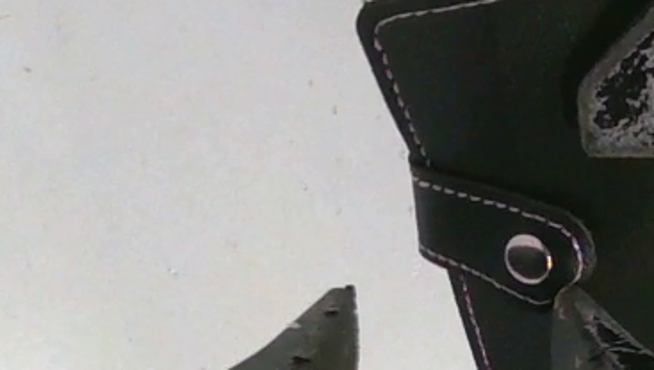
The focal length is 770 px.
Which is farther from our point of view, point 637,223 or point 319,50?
point 319,50

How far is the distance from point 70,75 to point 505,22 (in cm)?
30.1

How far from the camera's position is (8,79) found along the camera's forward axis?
0.384 m

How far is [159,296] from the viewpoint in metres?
0.382

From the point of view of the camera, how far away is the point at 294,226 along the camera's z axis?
386mm

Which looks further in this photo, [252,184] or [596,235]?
[252,184]

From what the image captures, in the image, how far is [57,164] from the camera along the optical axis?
0.383 m

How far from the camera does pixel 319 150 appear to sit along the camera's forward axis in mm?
389

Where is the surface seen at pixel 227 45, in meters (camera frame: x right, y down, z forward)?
(-0.047, -0.068, 0.389)

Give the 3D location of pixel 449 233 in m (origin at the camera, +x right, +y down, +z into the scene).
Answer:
(0.023, 0.009, 0.143)

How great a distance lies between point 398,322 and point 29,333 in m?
0.172

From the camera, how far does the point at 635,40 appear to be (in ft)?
0.363

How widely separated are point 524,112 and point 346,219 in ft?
0.861

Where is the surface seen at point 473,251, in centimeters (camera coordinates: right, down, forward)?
(2.8, 1.3, 14.2)

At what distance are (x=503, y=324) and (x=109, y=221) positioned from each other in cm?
27.0

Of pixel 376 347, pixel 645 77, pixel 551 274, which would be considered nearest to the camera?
pixel 645 77

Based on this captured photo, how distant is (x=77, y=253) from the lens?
38.1cm

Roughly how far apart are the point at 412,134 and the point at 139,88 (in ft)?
0.882

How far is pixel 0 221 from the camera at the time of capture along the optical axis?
38.0 cm

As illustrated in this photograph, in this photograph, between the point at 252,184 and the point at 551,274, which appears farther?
the point at 252,184

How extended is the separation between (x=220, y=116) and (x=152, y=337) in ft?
0.362

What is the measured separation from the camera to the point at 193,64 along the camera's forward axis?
1.273 feet

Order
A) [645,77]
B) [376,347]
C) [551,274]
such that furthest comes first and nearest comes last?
[376,347] > [551,274] > [645,77]
